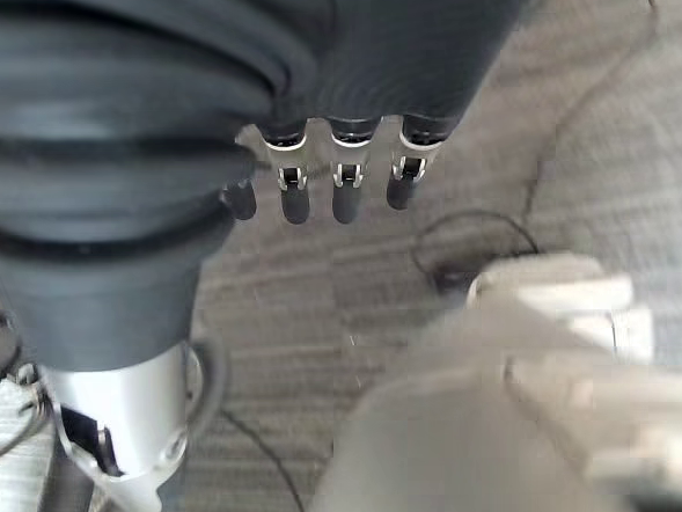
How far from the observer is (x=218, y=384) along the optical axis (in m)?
0.679

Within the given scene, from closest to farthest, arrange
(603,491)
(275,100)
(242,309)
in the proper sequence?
(275,100)
(603,491)
(242,309)

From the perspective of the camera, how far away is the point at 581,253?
20.30 inches

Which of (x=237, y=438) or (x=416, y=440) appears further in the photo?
(x=237, y=438)

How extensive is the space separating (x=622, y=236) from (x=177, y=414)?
0.586m

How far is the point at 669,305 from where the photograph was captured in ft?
1.625

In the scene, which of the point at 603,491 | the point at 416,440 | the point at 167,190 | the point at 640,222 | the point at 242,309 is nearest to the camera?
the point at 167,190

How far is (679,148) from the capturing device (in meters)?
0.486

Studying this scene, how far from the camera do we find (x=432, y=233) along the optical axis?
56.3cm

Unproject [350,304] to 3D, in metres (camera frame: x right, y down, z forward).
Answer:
(0.015, 0.080, 0.603)

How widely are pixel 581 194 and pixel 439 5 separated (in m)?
0.539

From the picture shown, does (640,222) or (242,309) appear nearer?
(640,222)

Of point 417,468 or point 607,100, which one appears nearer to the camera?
point 417,468

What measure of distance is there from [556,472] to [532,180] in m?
0.491

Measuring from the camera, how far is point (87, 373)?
0.202 ft

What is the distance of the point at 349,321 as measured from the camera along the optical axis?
605 mm

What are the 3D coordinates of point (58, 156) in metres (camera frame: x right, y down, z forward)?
(-0.035, -0.012, 0.043)

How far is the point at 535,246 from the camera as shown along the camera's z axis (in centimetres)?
52.8

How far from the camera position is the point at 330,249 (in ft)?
1.996

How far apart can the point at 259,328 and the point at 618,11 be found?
0.681 m

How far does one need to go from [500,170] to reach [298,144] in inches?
18.18

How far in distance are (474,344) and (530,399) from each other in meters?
0.045

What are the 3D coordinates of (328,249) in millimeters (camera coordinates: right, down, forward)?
(-22, -10, 610)
